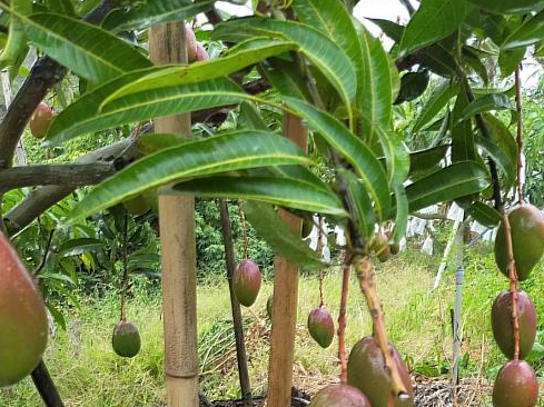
Distance, the wooden support stake near 278,378 to the fruit stem near 378,321 in cm? Number only.
58.0
Can you tell whether the fruit stem near 378,321 is broader than 2 cm?
no
Find the distance between the fruit stem near 378,321 and the camera. [cm] Number only.
71.4
How far away does the wooden support stake near 278,378 sit from the point where this was shot in cm? Number only.
127.3
